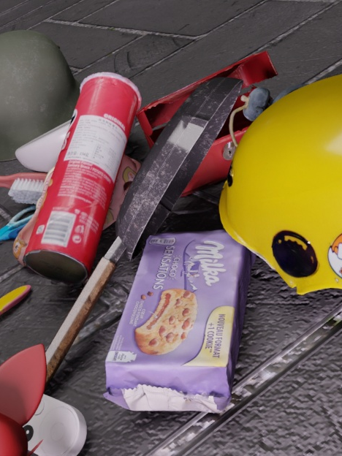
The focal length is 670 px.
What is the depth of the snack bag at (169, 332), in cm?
55.9
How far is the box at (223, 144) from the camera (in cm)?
80.1
